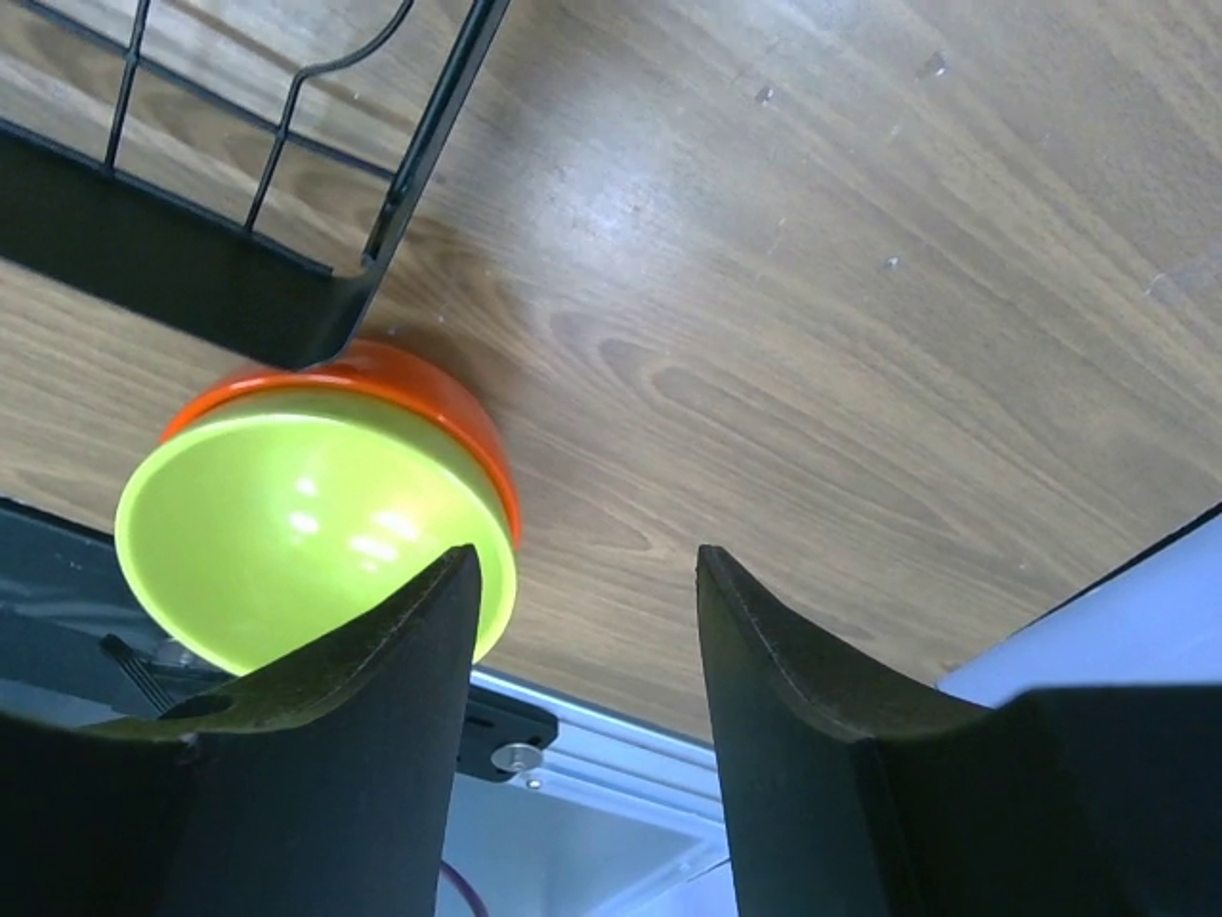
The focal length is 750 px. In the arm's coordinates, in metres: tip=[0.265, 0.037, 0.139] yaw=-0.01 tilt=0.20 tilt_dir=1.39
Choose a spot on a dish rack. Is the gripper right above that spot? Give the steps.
Dish rack: at (86, 224)
Spot straight below the gripper: (582, 284)
Error right in the image ~ -0.119 m
Error up in the image ~ 0.043 m
Image right, in the arm's axes = (cos(yaw), sin(yaw)) = (cos(-0.01), sin(-0.01)) = (1.000, -0.010)
Image up, in the arm's axes = (-sin(yaw), cos(yaw)) = (0.010, 1.000)
Move = error right * image right + error up * image up = -0.119 * (1.000, -0.010) + 0.043 * (0.010, 1.000) = (-0.119, 0.044) m
Target = tip + move = (0.265, 0.037) + (-0.119, 0.044) = (0.146, 0.081) m
Distance to move = sqrt((-0.119)**2 + 0.044**2) = 0.127 m
Lined up (within 0.02 m)? 0.127 >= 0.02, so no
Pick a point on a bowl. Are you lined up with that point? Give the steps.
Bowl: at (270, 524)
Spot straight below the gripper: (582, 284)
Error right in the image ~ -0.106 m
Error up in the image ~ -0.060 m
Image right, in the arm's axes = (cos(yaw), sin(yaw)) = (cos(-0.01), sin(-0.01)) = (1.000, -0.010)
Image up, in the arm's axes = (-sin(yaw), cos(yaw)) = (0.010, 1.000)
Move = error right * image right + error up * image up = -0.106 * (1.000, -0.010) + (-0.060) * (0.010, 1.000) = (-0.107, -0.059) m
Target = tip + move = (0.265, 0.037) + (-0.107, -0.059) = (0.158, -0.022) m
Distance to move = sqrt((-0.107)**2 + (-0.059)**2) = 0.122 m
Lined up (within 0.02 m)? 0.122 >= 0.02, so no
